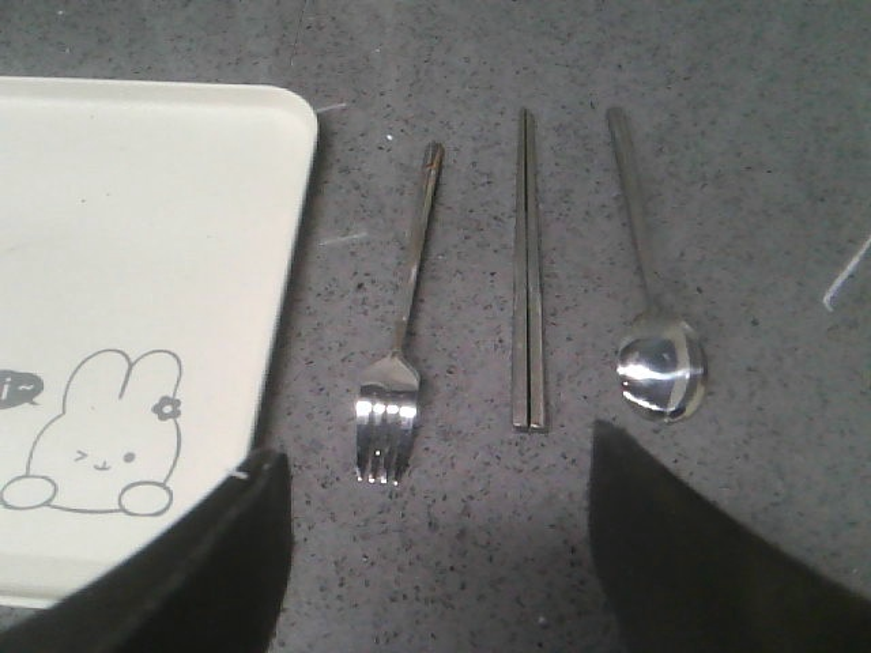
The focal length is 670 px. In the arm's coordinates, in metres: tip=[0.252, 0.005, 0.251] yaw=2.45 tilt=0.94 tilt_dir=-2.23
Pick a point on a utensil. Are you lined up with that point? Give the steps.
Utensil: pixel (527, 347)
Spot straight below the gripper: (466, 627)
Gap right in the image: about 0.031 m
Gap up in the image: about 0.110 m
Image right, in the arm's axes = (cos(yaw), sin(yaw)) = (cos(2.45), sin(2.45)) = (-0.770, 0.638)
Image up, in the arm's axes = (-sin(yaw), cos(yaw)) = (-0.638, -0.770)
Move = gap right * image right + gap up * image up = 0.031 * (-0.770, 0.638) + 0.110 * (-0.638, -0.770) = (-0.094, -0.065) m
Target = tip + move = (0.252, 0.005) + (-0.094, -0.065) = (0.158, -0.060) m
Distance to move = sqrt((-0.094)^2 + (-0.065)^2) = 0.114 m
Lined up (within 0.02 m)? 0.114 >= 0.02, so no
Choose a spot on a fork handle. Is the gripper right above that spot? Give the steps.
Fork handle: pixel (433, 155)
Spot straight below the gripper: (466, 627)
Gap right in the image: about -0.008 m
Gap up in the image: about 0.228 m
Image right, in the arm's axes = (cos(yaw), sin(yaw)) = (cos(2.45), sin(2.45)) = (-0.770, 0.638)
Image up, in the arm's axes = (-sin(yaw), cos(yaw)) = (-0.638, -0.770)
Move = gap right * image right + gap up * image up = -0.008 * (-0.770, 0.638) + 0.228 * (-0.638, -0.770) = (-0.139, -0.181) m
Target = tip + move = (0.252, 0.005) + (-0.139, -0.181) = (0.113, -0.176) m
Distance to move = sqrt((-0.139)^2 + (-0.181)^2) = 0.228 m
Lined up (within 0.02 m)? 0.228 >= 0.02, so no
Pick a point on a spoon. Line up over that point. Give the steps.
Spoon: pixel (660, 357)
Spot straight below the gripper: (466, 627)
Gap right in the image: about 0.089 m
Gap up in the image: about 0.105 m
Image right, in the arm's axes = (cos(yaw), sin(yaw)) = (cos(2.45), sin(2.45)) = (-0.770, 0.638)
Image up, in the arm's axes = (-sin(yaw), cos(yaw)) = (-0.638, -0.770)
Move = gap right * image right + gap up * image up = 0.089 * (-0.770, 0.638) + 0.105 * (-0.638, -0.770) = (-0.136, -0.024) m
Target = tip + move = (0.252, 0.005) + (-0.136, -0.024) = (0.116, -0.019) m
Distance to move = sqrt((-0.136)^2 + (-0.024)^2) = 0.138 m
Lined up already (within 0.02 m)? 0.138 >= 0.02, so no
